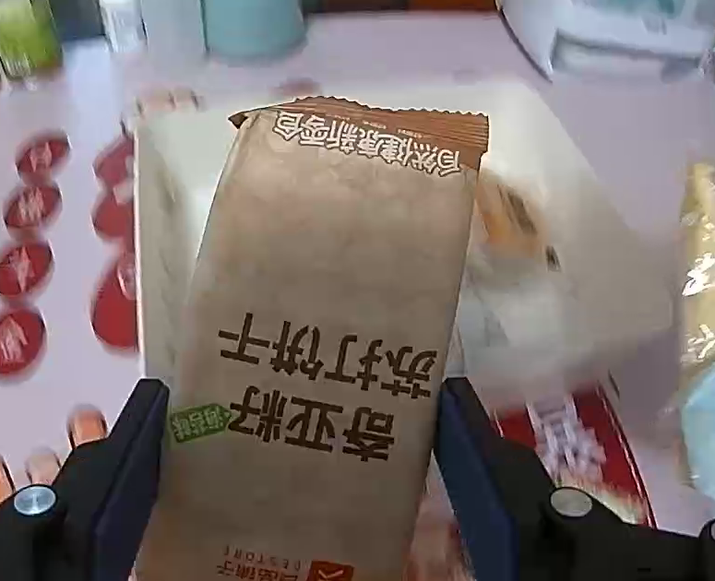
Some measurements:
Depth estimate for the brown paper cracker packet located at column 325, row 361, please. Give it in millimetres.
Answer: 111 mm
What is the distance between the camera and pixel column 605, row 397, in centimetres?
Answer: 38.3 cm
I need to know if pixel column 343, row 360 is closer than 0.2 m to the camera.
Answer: yes
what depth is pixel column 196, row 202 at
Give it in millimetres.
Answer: 444 mm
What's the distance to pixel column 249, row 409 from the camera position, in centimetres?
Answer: 10.7 cm
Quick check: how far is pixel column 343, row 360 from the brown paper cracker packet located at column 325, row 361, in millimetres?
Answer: 4 mm
